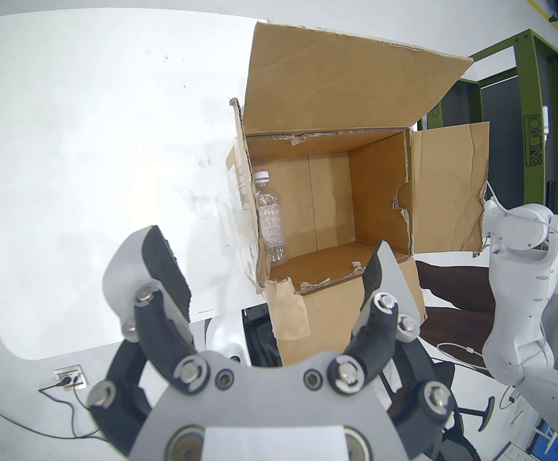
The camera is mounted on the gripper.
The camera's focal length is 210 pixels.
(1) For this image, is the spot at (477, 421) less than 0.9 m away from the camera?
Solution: No
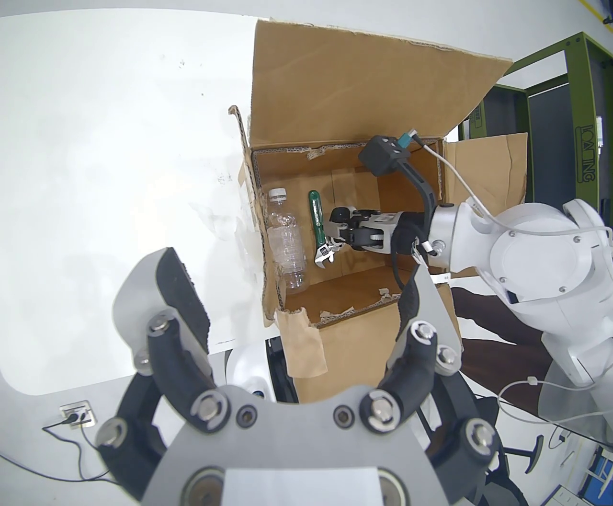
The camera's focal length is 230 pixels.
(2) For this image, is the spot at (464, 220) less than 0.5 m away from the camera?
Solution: Yes
